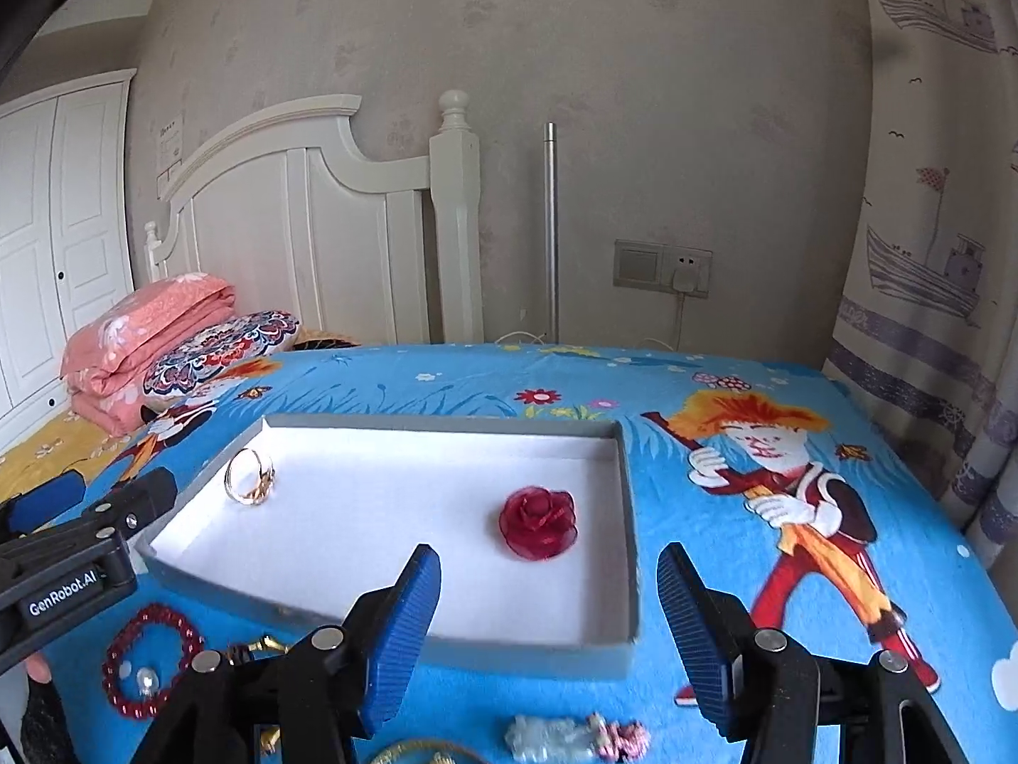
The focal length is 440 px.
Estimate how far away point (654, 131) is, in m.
0.608
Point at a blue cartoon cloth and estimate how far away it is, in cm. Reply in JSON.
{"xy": [843, 487], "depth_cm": 28.1}
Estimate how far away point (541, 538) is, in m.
0.225
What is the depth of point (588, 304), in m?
0.811
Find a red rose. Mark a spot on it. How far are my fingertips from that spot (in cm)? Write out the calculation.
Where the fingertips would meet: at (551, 567), depth ≈ 12.9 cm
Red rose: at (539, 520), depth ≈ 22.7 cm
Forward = object depth - fingertip depth = 22.7 - 12.9 = 9.8 cm
Right of the fingertips ≈ -0.6 cm
Down from the fingertips ≈ 0.2 cm
Total distance = √(forward² + right² + down²) = √(9.8² + (-0.6)² + 0.2²) = 9.8 cm
